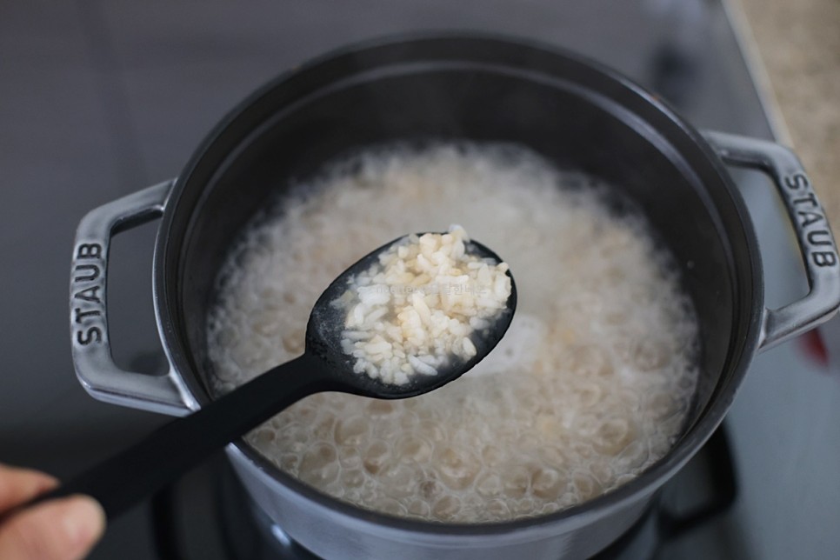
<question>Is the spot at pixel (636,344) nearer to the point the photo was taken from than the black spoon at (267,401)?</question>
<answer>No</answer>
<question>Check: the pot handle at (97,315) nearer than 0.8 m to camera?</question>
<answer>Yes</answer>
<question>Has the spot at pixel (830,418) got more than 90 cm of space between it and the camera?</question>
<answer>No</answer>
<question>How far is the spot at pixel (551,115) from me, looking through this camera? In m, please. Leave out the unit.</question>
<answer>0.585</answer>
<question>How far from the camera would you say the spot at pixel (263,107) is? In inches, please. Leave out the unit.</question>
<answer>20.9</answer>
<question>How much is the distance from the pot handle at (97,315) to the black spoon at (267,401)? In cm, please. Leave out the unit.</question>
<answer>7.2</answer>
